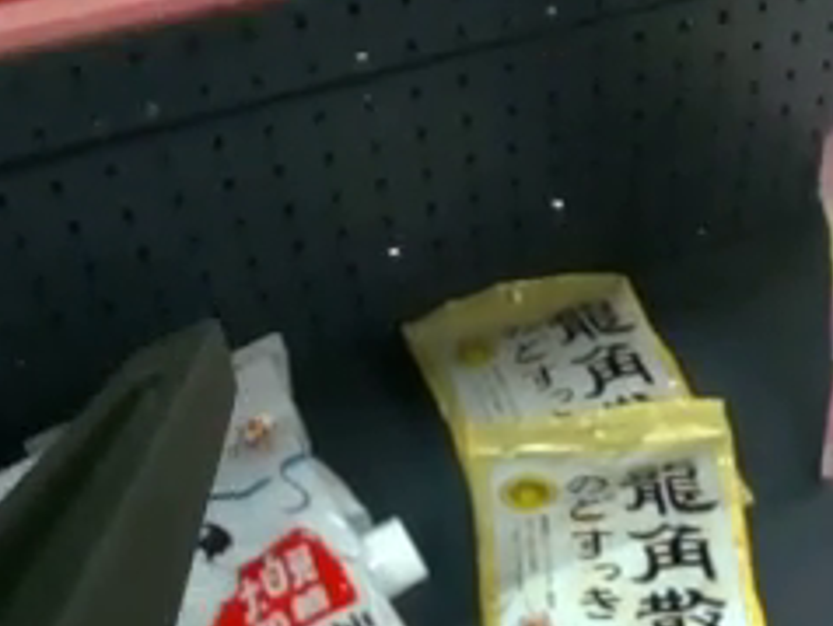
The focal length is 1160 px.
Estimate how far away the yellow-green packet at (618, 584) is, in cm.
52.6
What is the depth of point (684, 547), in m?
0.536
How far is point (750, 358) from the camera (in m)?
0.649
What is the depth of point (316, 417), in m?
0.621
